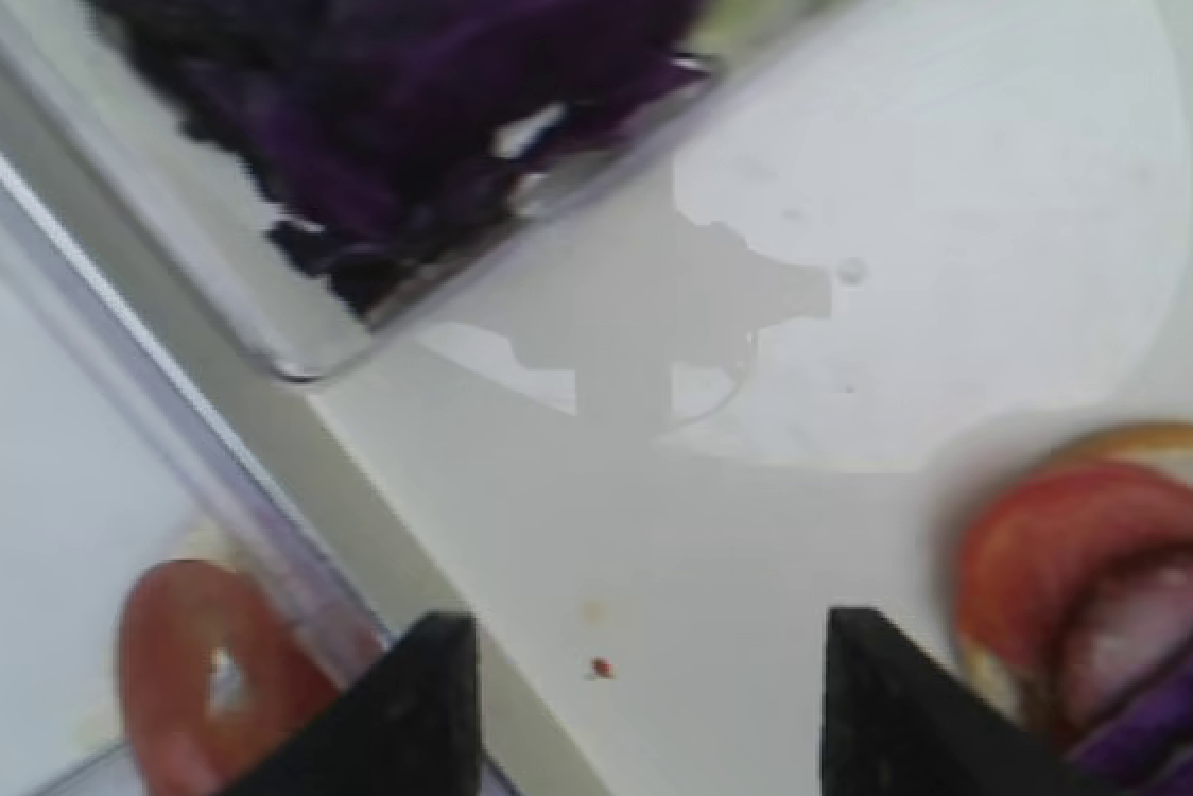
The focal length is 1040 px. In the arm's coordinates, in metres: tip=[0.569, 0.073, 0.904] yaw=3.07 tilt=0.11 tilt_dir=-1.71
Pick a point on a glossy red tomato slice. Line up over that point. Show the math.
Glossy red tomato slice: at (221, 684)
Where the gripper would land: (641, 435)
Error right in the image ≈ -0.083 m
Error up in the image ≈ -0.040 m
Image right, in the arm's axes = (cos(yaw), sin(yaw)) = (cos(3.07), sin(3.07)) = (-0.997, 0.072)
Image up, in the arm's axes = (-sin(yaw), cos(yaw)) = (-0.072, -0.997)
Move = error right × image right + error up × image up = -0.083 × (-0.997, 0.072) + (-0.040) × (-0.072, -0.997) = (0.086, 0.034) m
Goal = tip + move = (0.569, 0.073) + (0.086, 0.034) = (0.655, 0.107) m
Distance to move = √(0.086² + 0.034²) = 0.092 m
Lined up before the move (within 0.02 m)? 0.092 ≥ 0.02, so no
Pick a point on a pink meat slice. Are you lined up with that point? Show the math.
Pink meat slice: at (1145, 610)
Where the gripper would land: (641, 435)
Error right in the image ≈ 0.102 m
Error up in the image ≈ -0.030 m
Image right, in the arm's axes = (cos(yaw), sin(yaw)) = (cos(3.07), sin(3.07)) = (-0.997, 0.072)
Image up, in the arm's axes = (-sin(yaw), cos(yaw)) = (-0.072, -0.997)
Move = error right × image right + error up × image up = 0.102 × (-0.997, 0.072) + (-0.030) × (-0.072, -0.997) = (-0.100, 0.037) m
Goal = tip + move = (0.569, 0.073) + (-0.100, 0.037) = (0.469, 0.110) m
Distance to move = √((-0.100)² + 0.037²) = 0.107 m
Lined up (within 0.02 m)? 0.107 ≥ 0.02, so no
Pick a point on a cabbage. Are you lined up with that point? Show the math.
Cabbage: at (368, 100)
Where the gripper would land: (641, 435)
Error right in the image ≈ -0.047 m
Error up in the image ≈ 0.070 m
Image right, in the arm's axes = (cos(yaw), sin(yaw)) = (cos(3.07), sin(3.07)) = (-0.997, 0.072)
Image up, in the arm's axes = (-sin(yaw), cos(yaw)) = (-0.072, -0.997)
Move = error right × image right + error up × image up = -0.047 × (-0.997, 0.072) + 0.070 × (-0.072, -0.997) = (0.042, -0.073) m
Goal = tip + move = (0.569, 0.073) + (0.042, -0.073) = (0.611, 0.000) m
Distance to move = √(0.042² + (-0.073)²) = 0.084 m
Lined up (within 0.02 m)? 0.084 ≥ 0.02, so no
